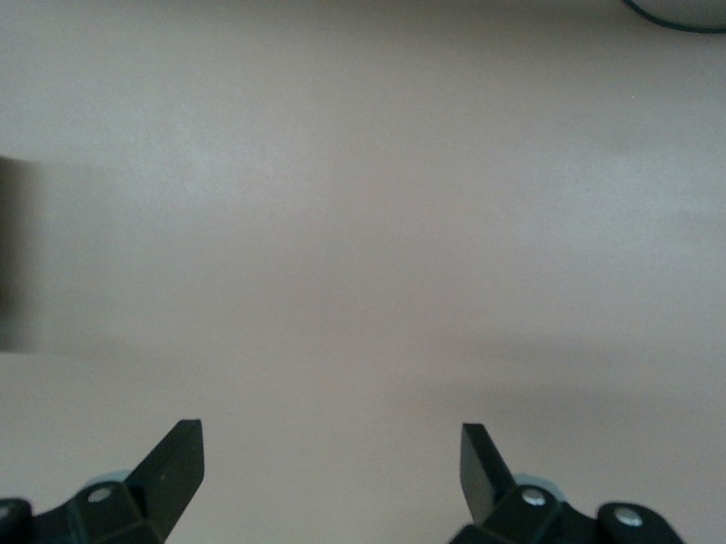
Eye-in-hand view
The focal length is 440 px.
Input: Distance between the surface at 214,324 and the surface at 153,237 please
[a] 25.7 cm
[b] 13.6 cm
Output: b
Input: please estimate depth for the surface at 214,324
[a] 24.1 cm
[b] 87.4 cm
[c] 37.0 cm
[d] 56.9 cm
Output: d
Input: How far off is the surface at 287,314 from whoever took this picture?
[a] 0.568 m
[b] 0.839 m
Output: a
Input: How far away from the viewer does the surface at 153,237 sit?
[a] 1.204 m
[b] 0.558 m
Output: b
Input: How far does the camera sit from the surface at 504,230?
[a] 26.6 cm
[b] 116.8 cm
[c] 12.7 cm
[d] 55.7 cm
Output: d
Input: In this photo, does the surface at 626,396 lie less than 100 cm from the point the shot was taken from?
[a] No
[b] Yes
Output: b
